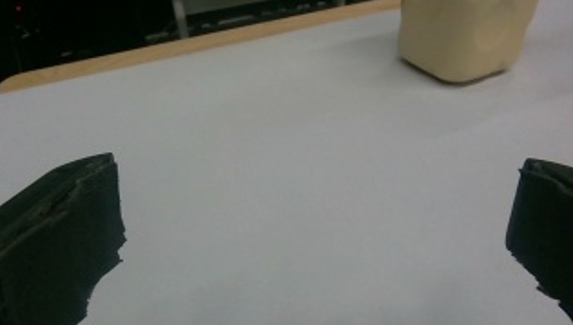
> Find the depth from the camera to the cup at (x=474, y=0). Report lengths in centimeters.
Depth: 28.0 centimeters.
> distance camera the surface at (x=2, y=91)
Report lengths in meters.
Its depth is about 0.412 meters.
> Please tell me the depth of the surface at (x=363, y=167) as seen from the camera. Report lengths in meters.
Maybe 0.253 meters.
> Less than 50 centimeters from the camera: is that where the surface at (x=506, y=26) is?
Yes.
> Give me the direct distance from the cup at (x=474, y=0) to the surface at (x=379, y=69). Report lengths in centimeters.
9.6 centimeters or so.
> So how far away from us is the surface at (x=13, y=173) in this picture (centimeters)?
The surface at (x=13, y=173) sits about 26.5 centimeters away.
